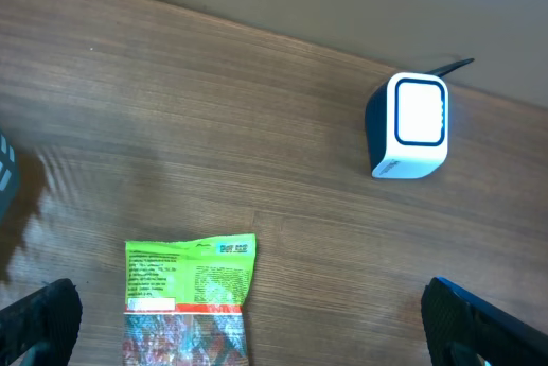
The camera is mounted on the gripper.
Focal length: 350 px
Question: With pixel x growing to the right, is the white barcode scanner's x-coordinate larger or smaller than the gripper's in the camera image?
Answer: larger

Question: Which of the gripper's sides, right or left, faces away from the white barcode scanner from the wrist camera's view?
Answer: left

